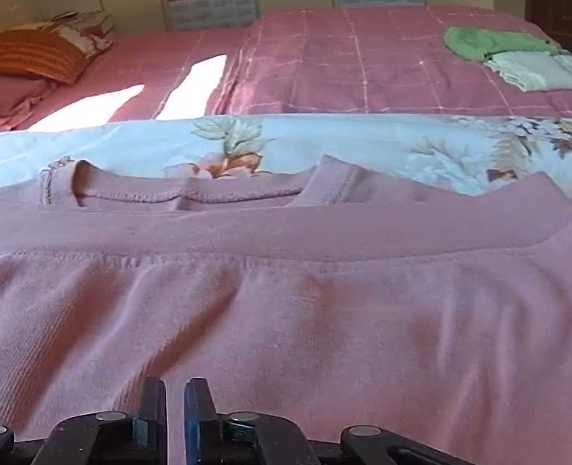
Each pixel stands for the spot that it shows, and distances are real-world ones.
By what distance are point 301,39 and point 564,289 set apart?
1.363m

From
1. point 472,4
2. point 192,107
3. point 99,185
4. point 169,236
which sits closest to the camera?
point 169,236

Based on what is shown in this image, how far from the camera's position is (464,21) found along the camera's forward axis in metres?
1.614

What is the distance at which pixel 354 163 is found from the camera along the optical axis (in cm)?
32.8

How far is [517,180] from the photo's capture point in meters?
0.310

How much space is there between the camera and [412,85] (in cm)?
112.9

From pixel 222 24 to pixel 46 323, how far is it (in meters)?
2.316

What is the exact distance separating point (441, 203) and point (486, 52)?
114.1 centimetres

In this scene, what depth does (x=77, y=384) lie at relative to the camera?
20.0 centimetres

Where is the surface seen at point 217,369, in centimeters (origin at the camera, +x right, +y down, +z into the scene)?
(-2.5, 5.2, 20.5)

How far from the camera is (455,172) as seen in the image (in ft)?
1.113

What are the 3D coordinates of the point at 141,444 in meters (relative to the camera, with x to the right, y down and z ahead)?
(-0.025, 0.039, 0.093)

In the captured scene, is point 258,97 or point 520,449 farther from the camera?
point 258,97

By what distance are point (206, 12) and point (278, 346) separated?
2333 mm

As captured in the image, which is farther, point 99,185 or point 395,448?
point 99,185

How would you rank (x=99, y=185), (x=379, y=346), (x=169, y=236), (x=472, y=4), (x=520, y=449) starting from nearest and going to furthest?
(x=520, y=449)
(x=379, y=346)
(x=169, y=236)
(x=99, y=185)
(x=472, y=4)

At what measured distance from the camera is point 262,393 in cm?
19.8

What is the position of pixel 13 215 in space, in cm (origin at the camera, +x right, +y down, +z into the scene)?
(-17.3, -1.2, 32.2)

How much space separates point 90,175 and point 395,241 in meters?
0.208

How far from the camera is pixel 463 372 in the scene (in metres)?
0.209

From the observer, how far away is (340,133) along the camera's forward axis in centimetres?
38.3

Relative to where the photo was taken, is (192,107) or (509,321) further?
(192,107)

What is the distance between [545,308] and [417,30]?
1.451 metres
